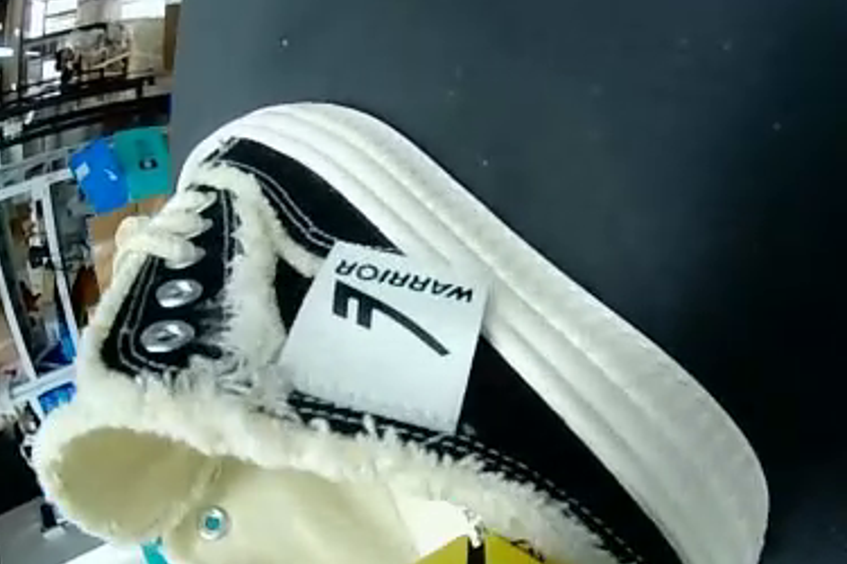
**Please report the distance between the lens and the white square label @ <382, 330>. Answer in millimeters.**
88 millimeters

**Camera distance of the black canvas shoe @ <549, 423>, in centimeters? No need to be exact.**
8 centimeters

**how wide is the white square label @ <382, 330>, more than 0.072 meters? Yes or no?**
no

